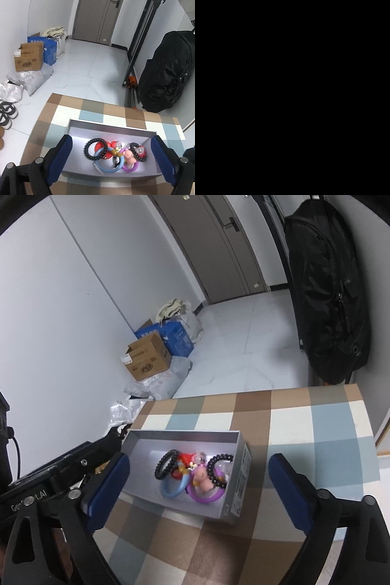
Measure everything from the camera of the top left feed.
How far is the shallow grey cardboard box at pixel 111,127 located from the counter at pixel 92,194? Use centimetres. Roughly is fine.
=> 14
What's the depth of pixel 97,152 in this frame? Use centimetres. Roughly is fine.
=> 21
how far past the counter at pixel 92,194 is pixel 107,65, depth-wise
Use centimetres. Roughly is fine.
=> 135
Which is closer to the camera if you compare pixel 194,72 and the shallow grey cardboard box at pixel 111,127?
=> shallow grey cardboard box at pixel 111,127
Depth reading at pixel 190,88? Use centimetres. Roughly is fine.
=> 40
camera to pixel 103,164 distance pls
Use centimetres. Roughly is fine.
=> 20
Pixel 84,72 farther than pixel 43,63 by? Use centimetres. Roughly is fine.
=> 24
